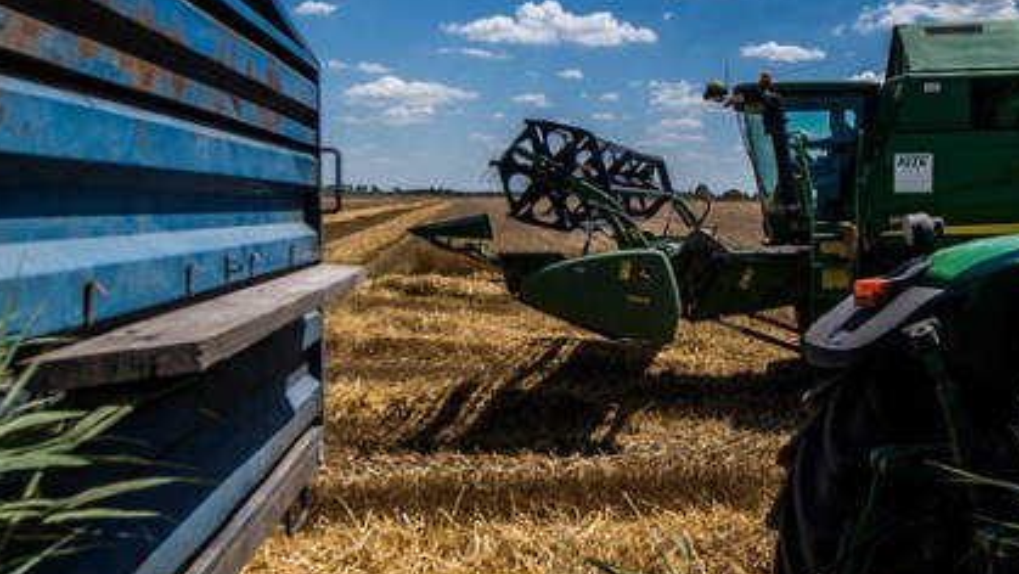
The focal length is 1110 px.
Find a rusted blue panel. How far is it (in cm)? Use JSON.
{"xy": [103, 88], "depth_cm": 281.4}
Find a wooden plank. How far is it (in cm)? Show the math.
Position in the image: (195, 331)
Opposite edges: (35, 383), (361, 276)
Span in pixels = √((361 − 35)² + (383 − 276)²) = 343 px
Actual span ≈ 82.0 cm
Distance from the camera = focal length × actual span ÷ span in pixels = 1110 × 82.0 ÷ 343 = 265.4 cm
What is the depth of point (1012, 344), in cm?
346.0
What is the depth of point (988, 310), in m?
3.467
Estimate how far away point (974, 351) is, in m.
3.446
